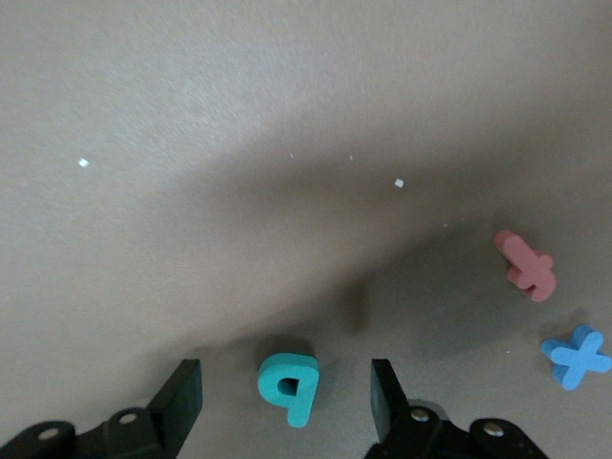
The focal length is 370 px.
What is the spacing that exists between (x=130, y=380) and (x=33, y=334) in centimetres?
4.5

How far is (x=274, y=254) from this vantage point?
155mm

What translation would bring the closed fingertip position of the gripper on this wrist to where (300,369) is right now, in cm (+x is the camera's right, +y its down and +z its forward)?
(0.7, -0.4, -0.5)

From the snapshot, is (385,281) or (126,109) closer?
(126,109)

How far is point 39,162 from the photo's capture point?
0.467ft

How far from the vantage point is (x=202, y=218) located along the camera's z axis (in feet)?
0.492

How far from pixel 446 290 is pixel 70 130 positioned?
0.166 m

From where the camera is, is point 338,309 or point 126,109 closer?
point 126,109

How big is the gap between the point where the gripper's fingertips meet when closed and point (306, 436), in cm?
3.8

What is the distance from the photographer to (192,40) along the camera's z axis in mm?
135

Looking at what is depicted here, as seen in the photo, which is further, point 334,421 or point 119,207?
point 334,421

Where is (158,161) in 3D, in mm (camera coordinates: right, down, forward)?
(-59, -28, 144)

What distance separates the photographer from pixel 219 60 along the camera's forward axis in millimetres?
137

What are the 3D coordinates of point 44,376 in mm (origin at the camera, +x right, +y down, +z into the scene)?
(-117, 63, 163)

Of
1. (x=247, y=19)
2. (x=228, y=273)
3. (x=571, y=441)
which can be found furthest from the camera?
(x=571, y=441)

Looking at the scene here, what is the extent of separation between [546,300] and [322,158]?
0.120 m

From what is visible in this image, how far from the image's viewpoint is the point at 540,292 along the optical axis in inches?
6.23

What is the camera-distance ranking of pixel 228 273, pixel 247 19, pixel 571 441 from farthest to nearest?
pixel 571 441, pixel 228 273, pixel 247 19

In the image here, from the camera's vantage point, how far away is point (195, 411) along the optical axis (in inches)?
5.83

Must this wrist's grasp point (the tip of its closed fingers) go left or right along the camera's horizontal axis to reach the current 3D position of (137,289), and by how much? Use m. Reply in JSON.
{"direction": "left", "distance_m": 0.062}

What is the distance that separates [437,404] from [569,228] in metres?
0.099

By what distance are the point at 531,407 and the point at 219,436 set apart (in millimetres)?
150

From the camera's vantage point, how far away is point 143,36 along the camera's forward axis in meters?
0.134

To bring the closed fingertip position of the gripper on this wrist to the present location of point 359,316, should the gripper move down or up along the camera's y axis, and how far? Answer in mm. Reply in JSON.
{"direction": "up", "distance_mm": 26}

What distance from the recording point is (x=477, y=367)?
0.562 feet

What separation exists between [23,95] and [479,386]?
227mm

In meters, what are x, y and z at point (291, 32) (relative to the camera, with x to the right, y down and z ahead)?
(-0.007, -0.074, 0.136)
